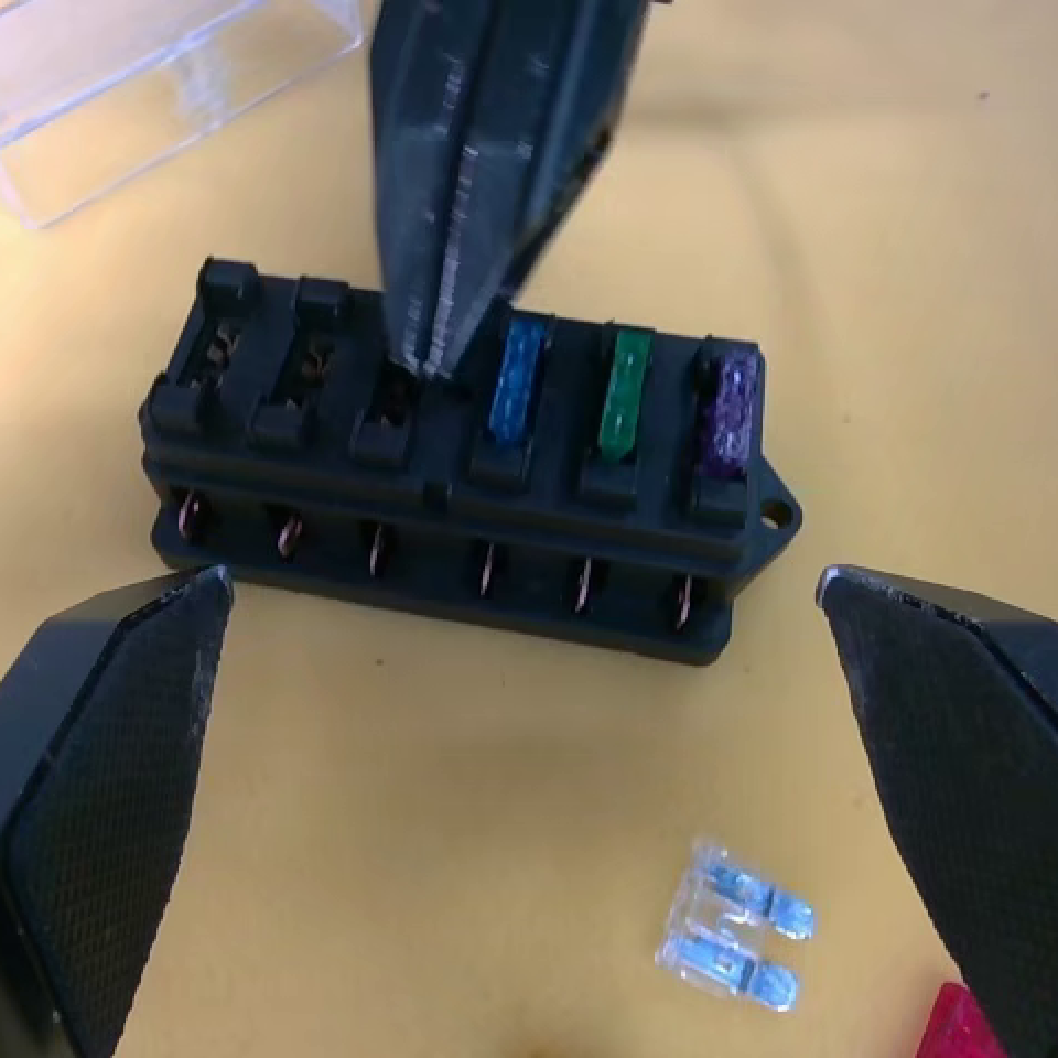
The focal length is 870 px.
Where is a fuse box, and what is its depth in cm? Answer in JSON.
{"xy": [466, 474], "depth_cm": 12.4}
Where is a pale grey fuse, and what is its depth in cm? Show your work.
Location: (737, 926)
Opposite edges: (721, 991), (758, 876)
Apparent size = sqrt((758 - 721)**2 + (991 - 876)**2) = 121 px
Real size ~ 1.6 cm
Depth = focal length * real size / apparent size = 870 * 1.6 / 121 = 11.5 cm
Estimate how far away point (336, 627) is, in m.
0.143
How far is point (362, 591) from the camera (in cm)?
13.9
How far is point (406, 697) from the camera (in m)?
0.137
